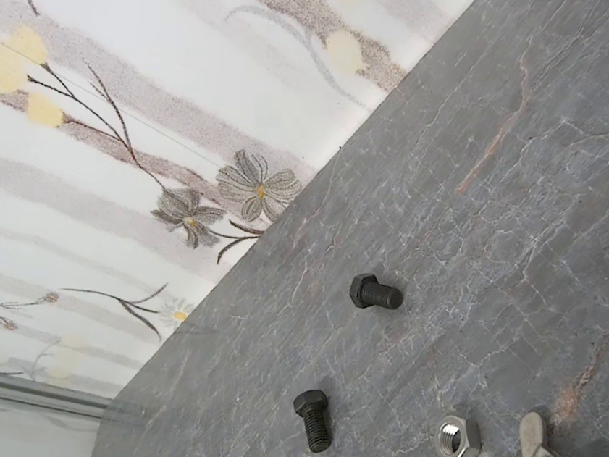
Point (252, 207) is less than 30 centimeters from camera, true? no
